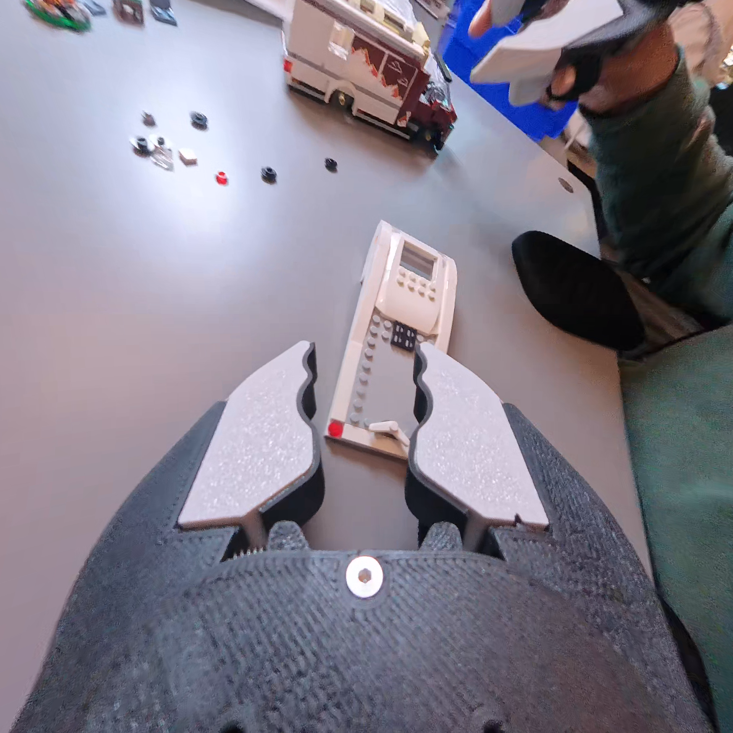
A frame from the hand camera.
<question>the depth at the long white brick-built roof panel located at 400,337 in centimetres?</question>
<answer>19.3</answer>
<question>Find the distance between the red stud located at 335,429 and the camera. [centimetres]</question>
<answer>15.6</answer>
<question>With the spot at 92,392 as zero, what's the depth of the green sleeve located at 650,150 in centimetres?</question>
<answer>16.5</answer>
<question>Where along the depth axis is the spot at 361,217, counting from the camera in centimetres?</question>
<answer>24.9</answer>
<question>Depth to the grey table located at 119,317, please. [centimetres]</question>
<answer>14.1</answer>
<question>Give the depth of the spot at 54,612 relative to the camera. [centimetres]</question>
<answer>9.7</answer>
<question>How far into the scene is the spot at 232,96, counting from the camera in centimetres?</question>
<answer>24.3</answer>
